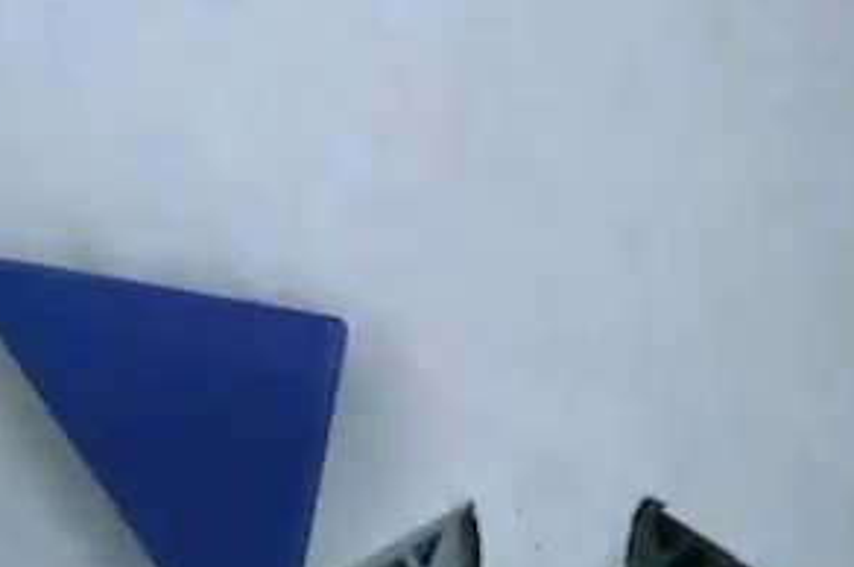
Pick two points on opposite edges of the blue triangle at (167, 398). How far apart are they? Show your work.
Actual size ≈ 2.9 cm
Opposite edges: (81, 458), (296, 311)
Size in the image = √((296 − 81)² + (458 − 311)²) = 260 px
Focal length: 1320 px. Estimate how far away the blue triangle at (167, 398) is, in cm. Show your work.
Depth = focal length × actual size ÷ size in the image = 1320 × 2.9 ÷ 260 = 14.7 cm
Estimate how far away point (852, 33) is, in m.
0.165
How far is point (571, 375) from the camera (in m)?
0.160
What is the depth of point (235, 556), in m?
0.150
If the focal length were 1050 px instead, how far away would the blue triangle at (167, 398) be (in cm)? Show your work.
Depth = focal length × actual size ÷ size in the image = 1050 × 2.9 ÷ 260 = 11.7 cm
